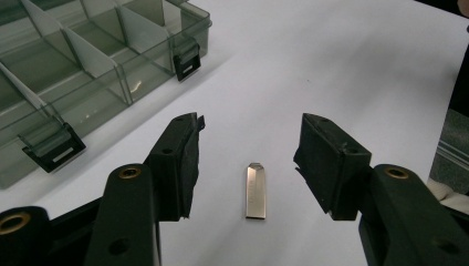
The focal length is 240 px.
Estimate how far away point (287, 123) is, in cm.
20.1
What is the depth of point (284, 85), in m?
0.228
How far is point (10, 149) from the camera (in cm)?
13.1
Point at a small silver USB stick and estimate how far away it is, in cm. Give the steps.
Location: (254, 192)
Edges: (256, 163), (256, 217)
Size in pixels = 217 - 163 = 54 px
Actual size ≈ 3.7 cm
Depth = focal length · actual size / size in pixels = 240 · 3.7 / 54 = 16.4 cm
